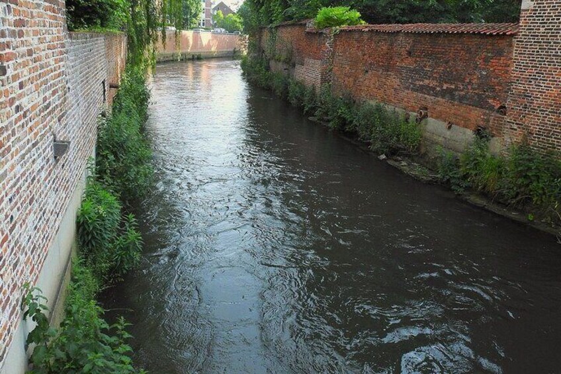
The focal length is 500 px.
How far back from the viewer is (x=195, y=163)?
466 inches

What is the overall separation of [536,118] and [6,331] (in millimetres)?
8628

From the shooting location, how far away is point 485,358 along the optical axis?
5.14m

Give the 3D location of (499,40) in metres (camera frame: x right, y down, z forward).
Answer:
(4.20, -2.80, 9.62)

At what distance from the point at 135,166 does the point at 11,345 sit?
5.64m

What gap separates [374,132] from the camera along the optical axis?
13.3 metres

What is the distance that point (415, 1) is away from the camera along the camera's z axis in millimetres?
20266

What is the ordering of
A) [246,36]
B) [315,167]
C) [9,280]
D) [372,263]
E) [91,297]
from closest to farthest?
[9,280] → [91,297] → [372,263] → [315,167] → [246,36]

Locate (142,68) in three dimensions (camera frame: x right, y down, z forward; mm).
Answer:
(-4782, -4105, 17422)

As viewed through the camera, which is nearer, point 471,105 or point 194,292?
point 194,292

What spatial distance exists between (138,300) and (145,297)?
0.32 feet

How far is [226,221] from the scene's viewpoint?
333 inches

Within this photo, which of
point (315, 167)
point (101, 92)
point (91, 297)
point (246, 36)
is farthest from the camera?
point (246, 36)

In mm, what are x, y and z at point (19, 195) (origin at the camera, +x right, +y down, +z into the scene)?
(-1697, 56, 3268)

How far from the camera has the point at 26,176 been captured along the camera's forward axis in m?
3.45

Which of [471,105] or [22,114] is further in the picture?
[471,105]

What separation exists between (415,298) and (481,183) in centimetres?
421

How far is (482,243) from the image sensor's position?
7.91 m

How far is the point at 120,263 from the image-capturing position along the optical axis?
6.11 metres

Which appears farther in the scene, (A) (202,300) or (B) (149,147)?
(B) (149,147)

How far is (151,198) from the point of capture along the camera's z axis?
9.25 meters

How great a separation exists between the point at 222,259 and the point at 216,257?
0.12 m

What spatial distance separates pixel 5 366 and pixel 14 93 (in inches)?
65.0
